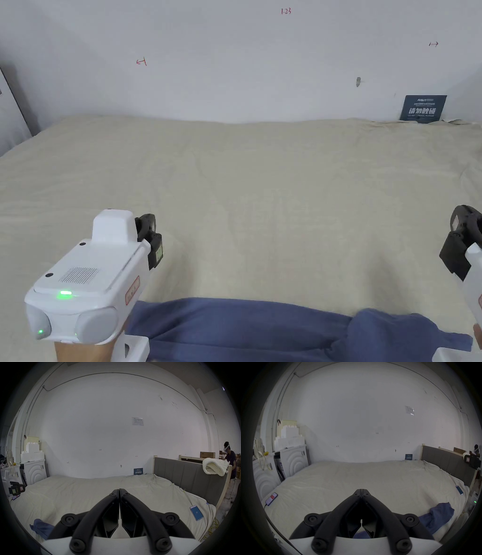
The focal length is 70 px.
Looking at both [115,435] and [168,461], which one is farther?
[115,435]

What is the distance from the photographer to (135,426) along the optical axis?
3.833 ft

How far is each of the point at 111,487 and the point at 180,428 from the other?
203.3 cm

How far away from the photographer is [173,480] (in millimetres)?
659

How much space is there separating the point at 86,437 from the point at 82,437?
0.096m

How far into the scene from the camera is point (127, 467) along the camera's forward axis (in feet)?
3.980

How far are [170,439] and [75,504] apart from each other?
1.870m

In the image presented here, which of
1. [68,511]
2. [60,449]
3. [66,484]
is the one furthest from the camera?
[60,449]

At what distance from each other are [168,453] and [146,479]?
0.841 m

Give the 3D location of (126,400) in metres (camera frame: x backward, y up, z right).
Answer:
(-1.096, 1.125, 0.110)

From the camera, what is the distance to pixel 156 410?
1183mm

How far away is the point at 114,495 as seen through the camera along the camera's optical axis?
0.277ft

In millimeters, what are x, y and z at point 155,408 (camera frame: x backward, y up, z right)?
(-1178, 1084, 762)

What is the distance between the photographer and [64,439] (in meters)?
1.019

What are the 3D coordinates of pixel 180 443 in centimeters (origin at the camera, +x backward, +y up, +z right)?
(-131.9, 36.5, 145.4)

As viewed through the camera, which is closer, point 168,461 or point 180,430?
point 168,461

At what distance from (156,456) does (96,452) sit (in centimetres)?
102.8

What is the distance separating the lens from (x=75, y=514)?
331mm

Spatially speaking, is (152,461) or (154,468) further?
(152,461)

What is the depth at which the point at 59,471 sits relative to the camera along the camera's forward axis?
3.464 ft

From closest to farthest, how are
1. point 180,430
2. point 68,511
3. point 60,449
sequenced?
point 68,511, point 60,449, point 180,430

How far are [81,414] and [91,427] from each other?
0.369m

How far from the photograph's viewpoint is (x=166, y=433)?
1.252 m
